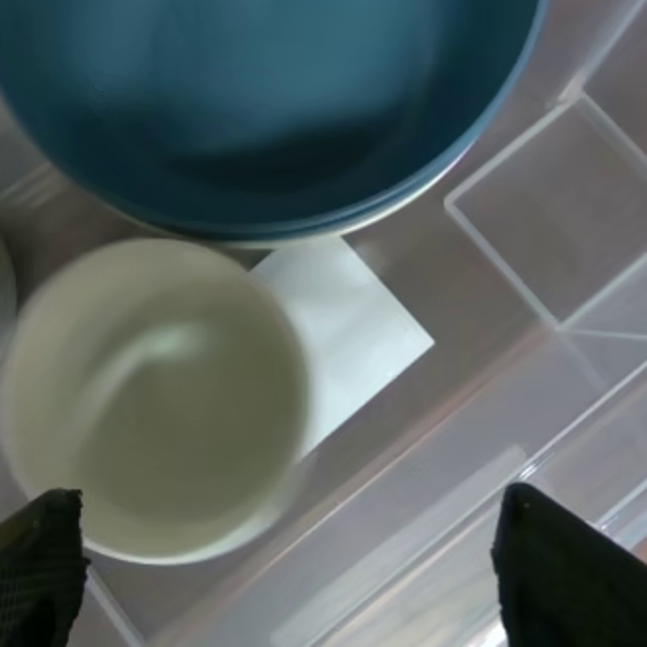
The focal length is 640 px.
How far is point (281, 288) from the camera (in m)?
0.264
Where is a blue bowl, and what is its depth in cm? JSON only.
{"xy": [255, 81], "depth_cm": 24.6}
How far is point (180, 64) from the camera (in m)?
0.247
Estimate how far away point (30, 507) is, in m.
0.084
